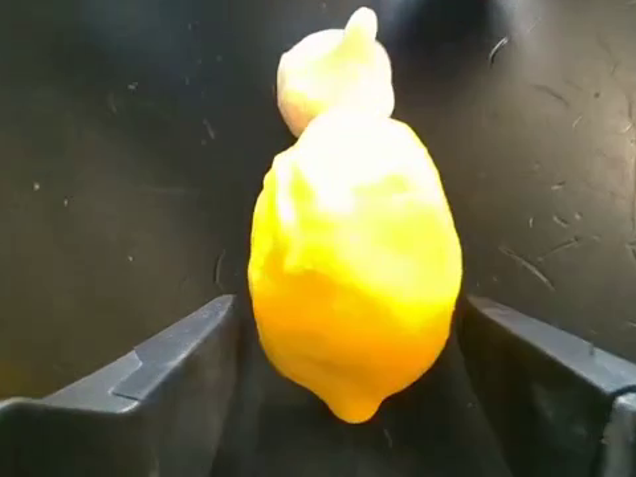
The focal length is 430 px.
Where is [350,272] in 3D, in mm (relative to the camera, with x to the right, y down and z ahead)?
(6, 6, 80)

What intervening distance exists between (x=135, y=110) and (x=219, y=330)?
0.09 m

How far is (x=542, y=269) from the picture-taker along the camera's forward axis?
0.431ft

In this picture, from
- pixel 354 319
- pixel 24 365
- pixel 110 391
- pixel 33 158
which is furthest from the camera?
pixel 33 158

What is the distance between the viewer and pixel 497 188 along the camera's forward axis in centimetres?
14.0

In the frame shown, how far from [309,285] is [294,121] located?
0.06 metres

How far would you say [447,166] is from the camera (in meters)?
0.14

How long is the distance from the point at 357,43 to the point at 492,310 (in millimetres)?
76

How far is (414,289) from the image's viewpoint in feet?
0.28

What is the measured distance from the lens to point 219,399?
0.289 feet

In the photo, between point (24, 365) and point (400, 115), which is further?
point (400, 115)

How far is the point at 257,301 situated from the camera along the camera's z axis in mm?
89

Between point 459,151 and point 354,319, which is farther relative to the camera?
point 459,151

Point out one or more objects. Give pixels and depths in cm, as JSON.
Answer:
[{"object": "yellow lemon-shaped toy", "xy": [355, 298], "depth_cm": 8.0}, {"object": "whitish garlic-like bulb", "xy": [335, 66], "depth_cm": 11.9}]

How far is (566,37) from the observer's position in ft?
0.55

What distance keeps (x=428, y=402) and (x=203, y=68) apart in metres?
0.13

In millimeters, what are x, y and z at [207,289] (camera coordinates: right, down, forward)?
(-31, 14, 121)

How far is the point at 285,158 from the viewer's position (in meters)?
0.10
